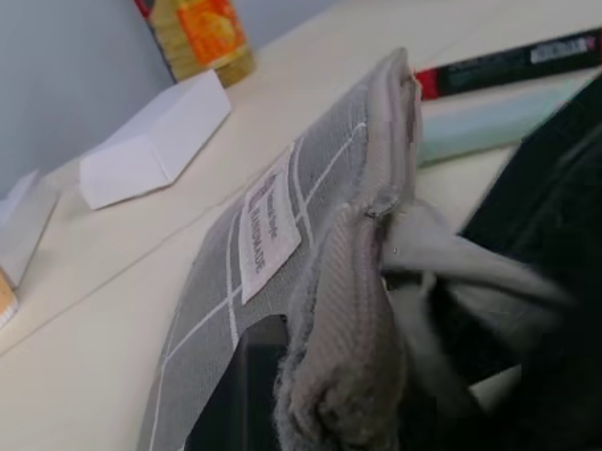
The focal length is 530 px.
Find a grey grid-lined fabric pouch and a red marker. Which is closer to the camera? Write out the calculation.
Grey grid-lined fabric pouch: pixel (335, 179), depth ≈ 12.8 cm
Red marker: pixel (585, 49), depth ≈ 26.6 cm
Comparison: 12.8 < 26.6
Closer to the camera: grey grid-lined fabric pouch
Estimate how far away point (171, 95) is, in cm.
46.2
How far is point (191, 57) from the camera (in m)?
0.589
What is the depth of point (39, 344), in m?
0.277
